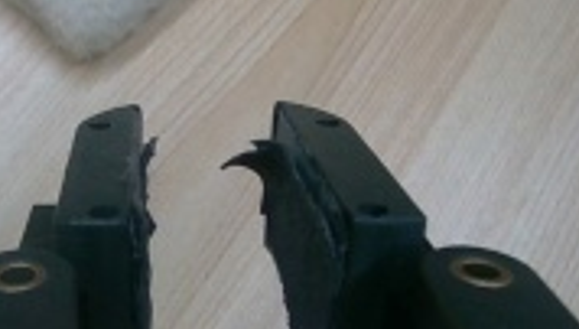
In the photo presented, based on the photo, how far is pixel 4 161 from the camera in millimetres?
164

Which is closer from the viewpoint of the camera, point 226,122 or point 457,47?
point 226,122

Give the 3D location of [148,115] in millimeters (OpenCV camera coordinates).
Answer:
(-37, -13, 179)

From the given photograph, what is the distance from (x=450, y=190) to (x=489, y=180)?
0.039ft

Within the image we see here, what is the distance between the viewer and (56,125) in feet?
0.561

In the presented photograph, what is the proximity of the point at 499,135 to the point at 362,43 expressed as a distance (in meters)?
0.044

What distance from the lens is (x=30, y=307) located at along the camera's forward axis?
67 millimetres

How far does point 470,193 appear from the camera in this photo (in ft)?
0.646

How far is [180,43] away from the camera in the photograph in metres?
0.188

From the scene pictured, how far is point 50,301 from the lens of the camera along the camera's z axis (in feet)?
0.226

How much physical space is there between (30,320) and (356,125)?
13.8 centimetres

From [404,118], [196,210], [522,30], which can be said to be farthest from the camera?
[522,30]

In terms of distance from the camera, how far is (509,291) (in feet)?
0.254

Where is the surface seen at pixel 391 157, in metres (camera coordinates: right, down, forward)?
(0.026, -0.002, 0.194)

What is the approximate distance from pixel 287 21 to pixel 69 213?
13.1 centimetres

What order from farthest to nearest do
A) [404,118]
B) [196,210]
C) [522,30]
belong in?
[522,30]
[404,118]
[196,210]

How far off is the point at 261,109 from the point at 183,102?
2.1 cm

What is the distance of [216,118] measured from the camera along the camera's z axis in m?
0.184

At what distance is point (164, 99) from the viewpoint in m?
0.182

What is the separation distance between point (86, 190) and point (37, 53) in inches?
4.16

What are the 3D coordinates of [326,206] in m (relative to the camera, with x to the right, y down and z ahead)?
(0.004, 0.005, 0.087)

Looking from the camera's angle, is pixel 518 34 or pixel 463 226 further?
pixel 518 34
